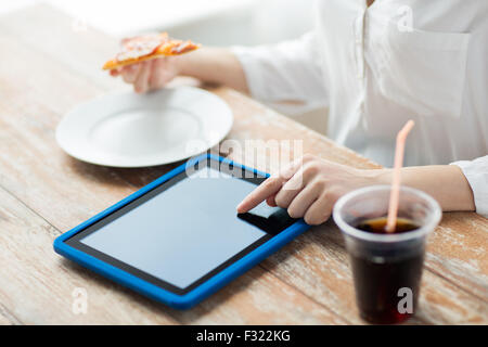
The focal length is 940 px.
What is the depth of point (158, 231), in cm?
108.8
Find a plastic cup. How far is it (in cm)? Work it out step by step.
Pixel: (386, 251)
Opposite edges: (385, 185), (387, 323)
Apparent span = √((387 − 385)² + (323 − 185)²) = 138 px
True span ≈ 13.5 cm
Distance from the camera = focal length × true span / apparent span = 940 × 13.5 / 138 = 92.0 cm
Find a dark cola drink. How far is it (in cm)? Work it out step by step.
Pixel: (387, 277)
Opposite edges: (384, 323), (385, 218)
Apparent span = √((385 − 384)² + (323 − 218)²) = 105 px
True span ≈ 10.3 cm
Distance from the camera = focal length × true span / apparent span = 940 × 10.3 / 105 = 92.2 cm
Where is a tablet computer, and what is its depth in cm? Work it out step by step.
Pixel: (182, 232)
Opposite edges: (56, 252), (302, 219)
Apparent span = √((302 − 56)² + (252 − 219)²) = 248 px
True span ≈ 28.3 cm
Distance from the camera = focal length × true span / apparent span = 940 × 28.3 / 248 = 107.3 cm
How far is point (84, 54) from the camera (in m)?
1.632
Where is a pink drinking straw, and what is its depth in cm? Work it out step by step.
Pixel: (397, 176)
Opposite edges: (389, 231), (407, 121)
Apparent span = √((407 − 389)² + (231 − 121)²) = 111 px
True span ≈ 10.6 cm
Distance from the camera = focal length × true span / apparent span = 940 × 10.6 / 111 = 89.8 cm
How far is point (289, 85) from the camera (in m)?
1.596
